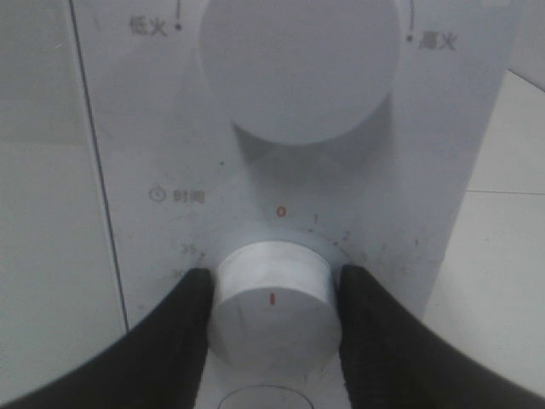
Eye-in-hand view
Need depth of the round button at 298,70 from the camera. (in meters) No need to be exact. about 0.08 meters
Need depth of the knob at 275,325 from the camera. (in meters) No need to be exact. about 0.11 meters
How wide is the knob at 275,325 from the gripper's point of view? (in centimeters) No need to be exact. about 3 centimeters
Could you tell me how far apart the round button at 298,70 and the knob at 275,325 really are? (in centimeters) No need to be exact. about 7 centimeters
